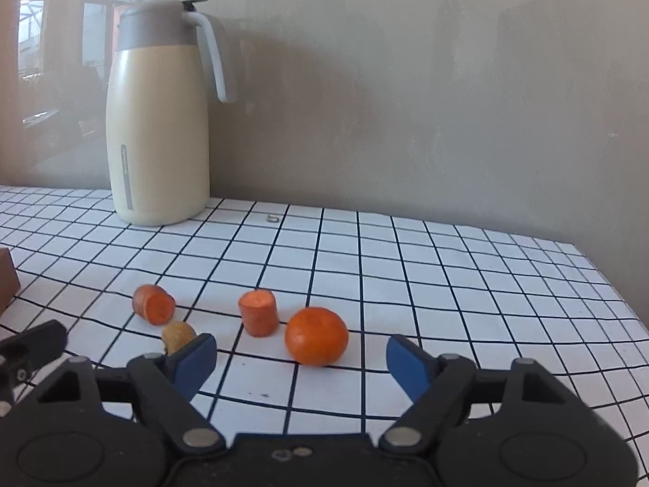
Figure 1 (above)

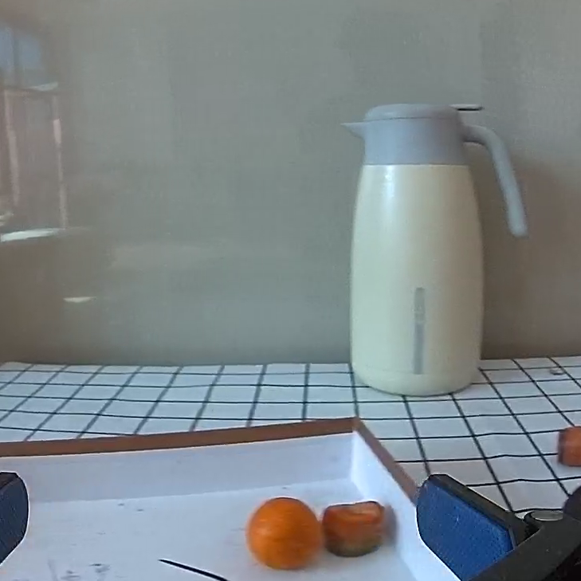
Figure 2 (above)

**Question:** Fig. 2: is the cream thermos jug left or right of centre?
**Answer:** right

